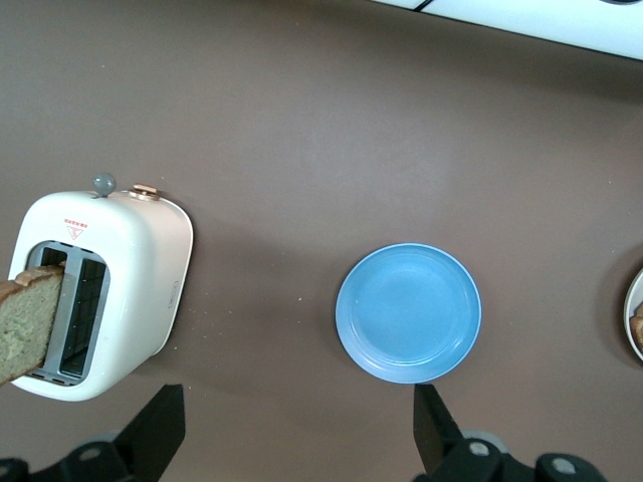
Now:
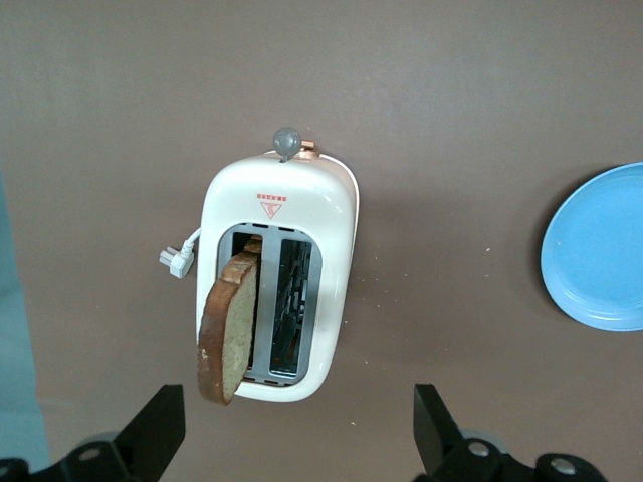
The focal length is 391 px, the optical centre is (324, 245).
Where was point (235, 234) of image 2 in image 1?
[45, 249]
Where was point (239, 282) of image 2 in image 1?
[26, 285]
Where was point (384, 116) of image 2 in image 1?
[223, 178]
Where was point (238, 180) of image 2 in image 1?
[52, 206]
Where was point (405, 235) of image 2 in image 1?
[232, 277]
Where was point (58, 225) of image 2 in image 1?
out of view
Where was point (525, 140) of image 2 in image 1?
[334, 213]
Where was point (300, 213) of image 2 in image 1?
[98, 239]
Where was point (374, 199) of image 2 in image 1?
[209, 243]
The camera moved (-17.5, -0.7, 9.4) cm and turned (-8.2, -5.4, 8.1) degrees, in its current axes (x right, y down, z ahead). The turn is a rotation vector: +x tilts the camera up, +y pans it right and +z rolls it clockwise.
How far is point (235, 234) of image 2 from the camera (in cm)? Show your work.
In image 1: (45, 249)
Lens distortion: small
Corrected for the turn = (45, 249) rotated by (8.2, 5.4, -8.1) degrees = (96, 229)
Shift in x = 96 - 235 = -139 px
Pixels from centre = 96 - 324 = -228 px
Depth = (focal length * move right - pixels from centre * move ahead) / shift = (391 * (-17.5) - (-228) * 9.4) / (-139) = (-6842.5 - (-2143.2)) / (-139) = -4699.3 / (-139) = 33.8 cm
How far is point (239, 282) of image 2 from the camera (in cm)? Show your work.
In image 1: (26, 285)
Lens distortion: small
Corrected for the turn = (26, 285) rotated by (8.2, 5.4, -8.1) degrees = (87, 264)
Shift in x = 87 - 239 = -152 px
Pixels from centre = 87 - 324 = -237 px
Depth = (focal length * move right - pixels from centre * move ahead) / shift = (391 * (-17.5) - (-237) * 9.4) / (-152) = (-6842.5 - (-2227.8)) / (-152) = -4614.7 / (-152) = 30.4 cm
